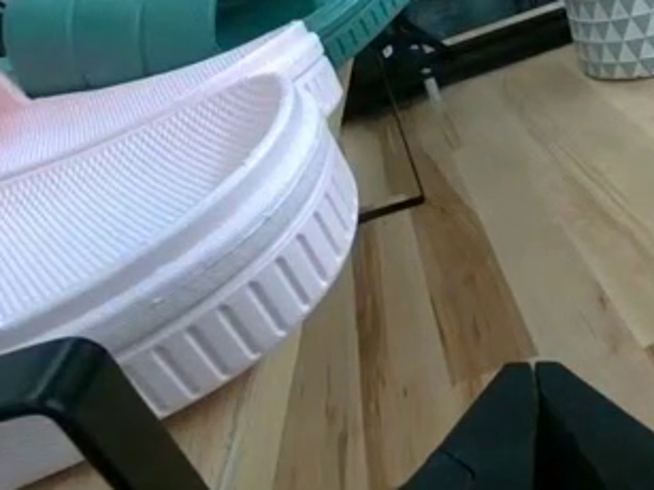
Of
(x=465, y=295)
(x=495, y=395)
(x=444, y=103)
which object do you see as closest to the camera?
(x=495, y=395)

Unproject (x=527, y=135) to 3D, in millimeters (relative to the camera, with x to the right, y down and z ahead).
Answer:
(163, -90, 548)

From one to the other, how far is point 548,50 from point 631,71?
0.17 m

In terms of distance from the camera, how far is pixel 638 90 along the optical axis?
544mm

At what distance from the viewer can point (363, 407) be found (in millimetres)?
339

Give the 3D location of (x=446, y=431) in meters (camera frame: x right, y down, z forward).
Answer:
(0.053, 0.083, 0.303)

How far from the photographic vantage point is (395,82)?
73.9cm

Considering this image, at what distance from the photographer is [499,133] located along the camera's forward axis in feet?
1.87

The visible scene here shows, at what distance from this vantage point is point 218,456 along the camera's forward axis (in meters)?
0.35

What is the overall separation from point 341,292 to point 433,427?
15.0 centimetres

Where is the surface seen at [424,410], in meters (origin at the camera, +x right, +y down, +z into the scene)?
(0.046, 0.077, 0.319)

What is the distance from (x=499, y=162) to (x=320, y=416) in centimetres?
26.5

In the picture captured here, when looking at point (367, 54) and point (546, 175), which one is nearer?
point (546, 175)

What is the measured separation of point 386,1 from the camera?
374 millimetres

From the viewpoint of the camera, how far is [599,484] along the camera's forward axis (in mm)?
63

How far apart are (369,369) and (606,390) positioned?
127 millimetres

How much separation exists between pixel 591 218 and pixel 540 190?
0.197 feet

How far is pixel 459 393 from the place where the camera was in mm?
319

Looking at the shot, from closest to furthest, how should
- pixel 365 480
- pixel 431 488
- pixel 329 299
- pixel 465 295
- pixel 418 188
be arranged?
pixel 431 488 → pixel 365 480 → pixel 465 295 → pixel 329 299 → pixel 418 188

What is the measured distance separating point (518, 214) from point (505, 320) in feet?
0.38

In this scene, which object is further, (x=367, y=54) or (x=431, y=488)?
(x=367, y=54)

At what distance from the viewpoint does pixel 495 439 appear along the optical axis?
0.07 meters

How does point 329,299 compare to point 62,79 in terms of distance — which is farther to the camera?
point 329,299
